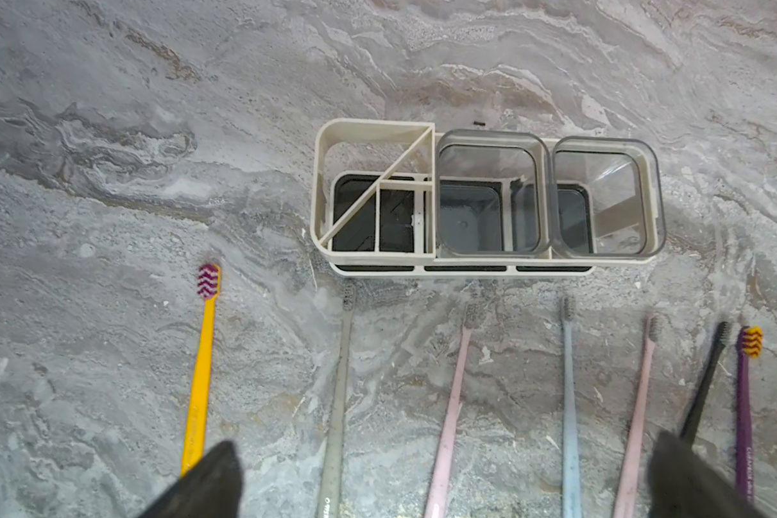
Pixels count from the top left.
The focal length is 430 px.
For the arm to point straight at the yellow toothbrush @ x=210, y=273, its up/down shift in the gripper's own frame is 10.2 cm down.
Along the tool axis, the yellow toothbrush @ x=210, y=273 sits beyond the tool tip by 21.1 cm.
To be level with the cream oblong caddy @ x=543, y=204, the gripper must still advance 18.8 cm.
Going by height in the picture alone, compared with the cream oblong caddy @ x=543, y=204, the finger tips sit lower.
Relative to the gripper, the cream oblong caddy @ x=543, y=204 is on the right.
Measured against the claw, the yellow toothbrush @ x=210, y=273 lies left.
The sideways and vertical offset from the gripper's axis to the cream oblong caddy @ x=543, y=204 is 6.4 cm to the right and 3.6 cm down.
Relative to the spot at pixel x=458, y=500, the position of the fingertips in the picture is higher.
